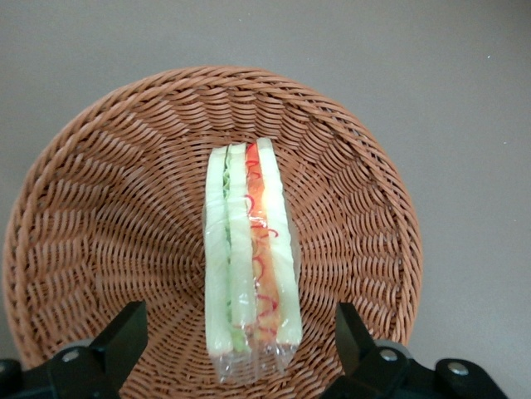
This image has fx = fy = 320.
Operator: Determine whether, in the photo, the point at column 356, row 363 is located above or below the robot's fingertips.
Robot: Below.
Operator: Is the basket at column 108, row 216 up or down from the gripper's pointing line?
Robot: Up.
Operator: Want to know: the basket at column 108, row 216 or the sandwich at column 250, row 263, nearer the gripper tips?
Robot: The sandwich.
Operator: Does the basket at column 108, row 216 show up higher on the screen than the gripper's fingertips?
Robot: Yes.
